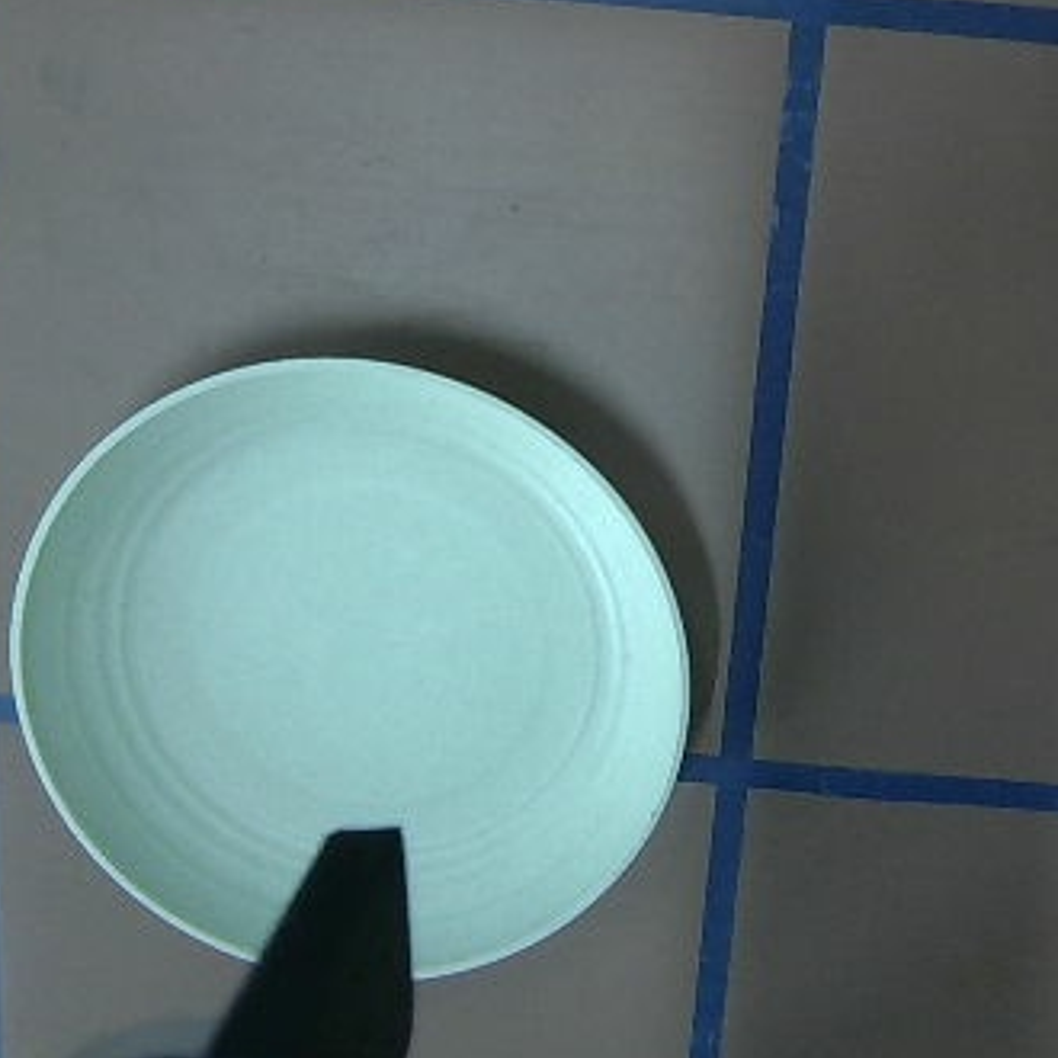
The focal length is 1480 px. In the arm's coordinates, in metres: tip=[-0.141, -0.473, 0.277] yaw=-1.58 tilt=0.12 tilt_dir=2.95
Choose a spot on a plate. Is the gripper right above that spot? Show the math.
Plate: pixel (331, 591)
Where the gripper would land: (799, 311)
Gap right in the image: about -0.142 m
Gap up in the image: about -0.086 m
Image right, in the arm's axes = (cos(yaw), sin(yaw)) = (cos(-1.58), sin(-1.58)) = (-0.009, -1.000)
Image up, in the arm's axes = (-sin(yaw), cos(yaw)) = (1.000, -0.009)
Move = gap right * image right + gap up * image up = -0.142 * (-0.009, -1.000) + (-0.086) * (1.000, -0.009) = (-0.085, 0.143) m
Goal = tip + move = (-0.141, -0.473) + (-0.085, 0.143) = (-0.226, -0.330) m
Length of the move = sqrt((-0.085)^2 + 0.143^2) = 0.166 m
Lined up (within 0.02 m)? 0.166 >= 0.02, so no
